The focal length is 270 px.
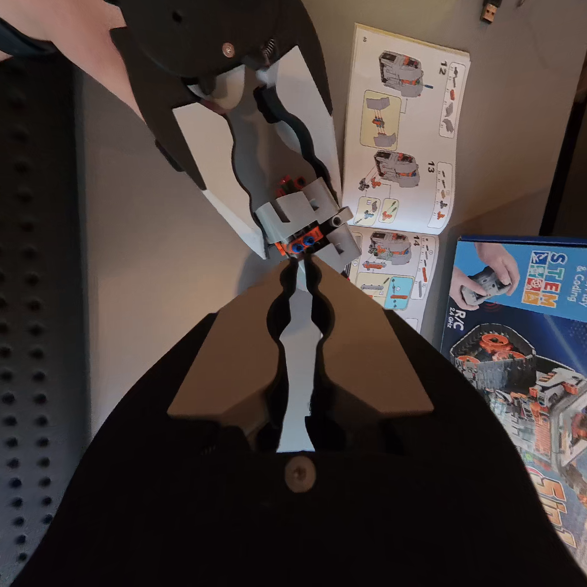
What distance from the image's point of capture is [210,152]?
0.490 feet

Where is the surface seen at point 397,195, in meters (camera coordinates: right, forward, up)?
(0.108, 0.271, 0.101)

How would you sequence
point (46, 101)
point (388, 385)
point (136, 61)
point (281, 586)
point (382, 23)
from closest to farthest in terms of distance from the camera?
1. point (281, 586)
2. point (388, 385)
3. point (136, 61)
4. point (46, 101)
5. point (382, 23)

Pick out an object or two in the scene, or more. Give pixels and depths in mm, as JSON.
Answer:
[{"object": "pins", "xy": [309, 241], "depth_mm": 167}, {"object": "bare forearm", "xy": [51, 14], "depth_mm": 139}, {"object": "USB plug", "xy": [489, 14], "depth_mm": 252}]

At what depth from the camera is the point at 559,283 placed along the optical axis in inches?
8.68

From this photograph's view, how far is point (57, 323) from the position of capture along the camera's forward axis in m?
0.242

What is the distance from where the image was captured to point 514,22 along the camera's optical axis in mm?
264

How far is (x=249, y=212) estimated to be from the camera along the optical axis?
0.173m

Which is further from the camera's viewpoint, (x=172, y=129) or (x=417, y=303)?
(x=417, y=303)

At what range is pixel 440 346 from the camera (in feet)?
1.117

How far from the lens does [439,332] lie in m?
0.335

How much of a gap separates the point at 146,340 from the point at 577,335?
38.4 cm

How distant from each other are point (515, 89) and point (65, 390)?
21.54 inches

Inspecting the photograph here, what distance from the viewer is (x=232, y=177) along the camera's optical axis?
0.160 m

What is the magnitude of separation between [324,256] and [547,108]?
355 mm

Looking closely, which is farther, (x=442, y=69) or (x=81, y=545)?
(x=442, y=69)

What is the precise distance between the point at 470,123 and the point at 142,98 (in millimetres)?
319

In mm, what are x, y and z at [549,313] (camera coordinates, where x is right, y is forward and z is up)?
(224, 228, -17)
